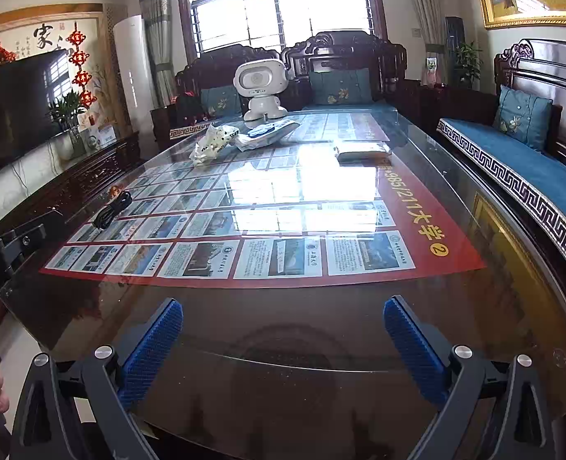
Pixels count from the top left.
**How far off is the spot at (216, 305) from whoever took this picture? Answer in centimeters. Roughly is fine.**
approx. 25 cm

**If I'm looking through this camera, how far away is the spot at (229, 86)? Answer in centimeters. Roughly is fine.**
approx. 208 cm

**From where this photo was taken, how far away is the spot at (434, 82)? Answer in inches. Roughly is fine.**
approx. 56 in

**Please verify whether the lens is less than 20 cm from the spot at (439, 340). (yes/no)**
yes

